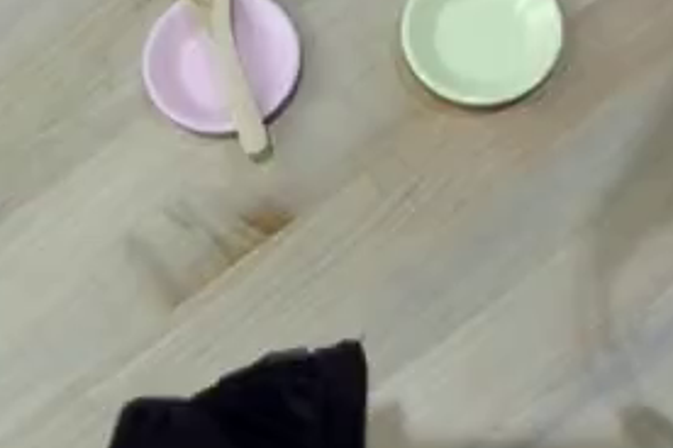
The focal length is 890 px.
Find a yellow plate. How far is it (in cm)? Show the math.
Position in the image: (481, 15)
Opposite edges: (401, 32), (562, 32)
Span in the image = 562 - 401 = 161 px
Actual span: about 7.9 cm
Depth = focal length * actual span / span in the image = 890 * 7.9 / 161 = 43.7 cm
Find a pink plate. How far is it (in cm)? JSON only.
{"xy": [176, 57], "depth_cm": 45.1}
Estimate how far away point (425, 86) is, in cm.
43.7
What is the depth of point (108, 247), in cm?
43.7
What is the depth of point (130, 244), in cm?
43.7
